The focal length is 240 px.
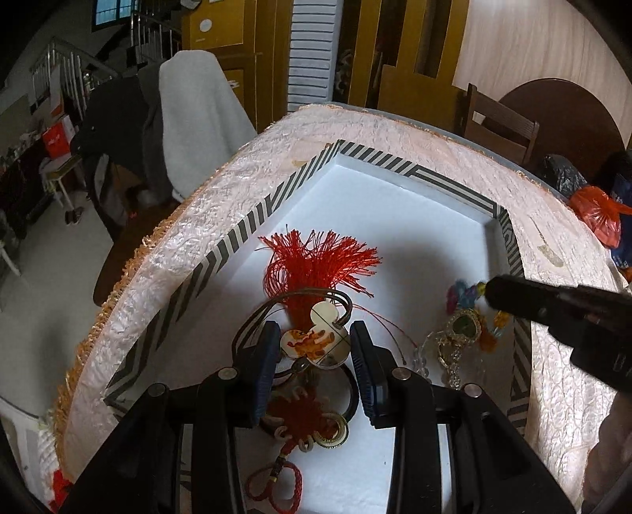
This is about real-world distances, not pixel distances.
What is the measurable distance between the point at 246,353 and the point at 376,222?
0.177m

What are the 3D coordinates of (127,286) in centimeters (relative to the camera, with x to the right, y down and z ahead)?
(-15.9, 1.7, 15.8)

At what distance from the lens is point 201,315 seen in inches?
5.91

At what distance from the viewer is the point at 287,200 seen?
0.694 feet

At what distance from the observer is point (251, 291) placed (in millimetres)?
167

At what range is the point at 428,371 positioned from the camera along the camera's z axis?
0.458 feet

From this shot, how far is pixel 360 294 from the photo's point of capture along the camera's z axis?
0.174m

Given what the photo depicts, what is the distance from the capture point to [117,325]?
5.38 inches

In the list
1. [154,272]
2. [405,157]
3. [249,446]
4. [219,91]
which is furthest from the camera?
[219,91]

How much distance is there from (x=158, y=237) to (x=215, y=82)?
0.652m

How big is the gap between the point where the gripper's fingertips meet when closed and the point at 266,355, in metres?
0.044

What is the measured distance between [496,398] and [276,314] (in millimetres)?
175

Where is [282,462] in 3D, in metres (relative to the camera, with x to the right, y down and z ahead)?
(-0.018, 0.102, 0.095)

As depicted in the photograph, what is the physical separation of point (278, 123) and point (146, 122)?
48.6cm

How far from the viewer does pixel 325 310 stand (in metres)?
0.130

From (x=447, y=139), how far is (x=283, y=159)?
0.411 m

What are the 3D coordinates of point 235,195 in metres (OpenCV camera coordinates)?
(-0.086, -0.074, 0.238)

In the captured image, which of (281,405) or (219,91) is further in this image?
(219,91)

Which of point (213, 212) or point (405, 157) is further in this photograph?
point (405, 157)

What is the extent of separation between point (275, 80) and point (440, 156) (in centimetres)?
85.8

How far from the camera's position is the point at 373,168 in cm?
27.3

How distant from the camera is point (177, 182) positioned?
0.625m

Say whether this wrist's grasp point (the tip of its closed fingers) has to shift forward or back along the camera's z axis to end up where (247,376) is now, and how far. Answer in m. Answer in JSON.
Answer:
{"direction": "back", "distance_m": 0.054}

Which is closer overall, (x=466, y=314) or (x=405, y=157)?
(x=466, y=314)

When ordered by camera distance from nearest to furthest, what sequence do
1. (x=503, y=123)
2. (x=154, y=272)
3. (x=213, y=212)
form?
(x=154, y=272) < (x=213, y=212) < (x=503, y=123)

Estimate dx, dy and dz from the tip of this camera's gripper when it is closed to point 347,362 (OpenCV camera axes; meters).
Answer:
(0.019, 0.025, 0.010)

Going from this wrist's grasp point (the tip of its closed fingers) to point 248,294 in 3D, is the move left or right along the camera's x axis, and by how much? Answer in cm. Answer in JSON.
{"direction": "left", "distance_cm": 4.8}
